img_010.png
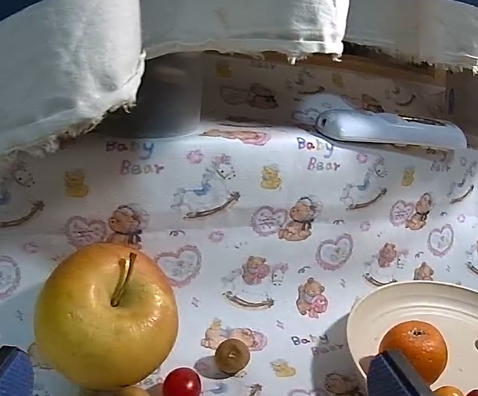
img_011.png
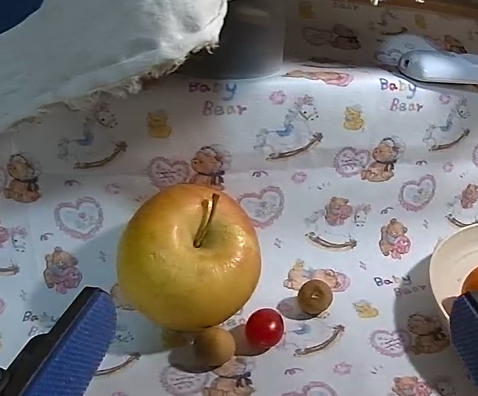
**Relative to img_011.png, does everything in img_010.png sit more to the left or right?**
left

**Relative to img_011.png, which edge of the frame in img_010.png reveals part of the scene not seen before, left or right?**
right

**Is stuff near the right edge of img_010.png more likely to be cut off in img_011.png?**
yes

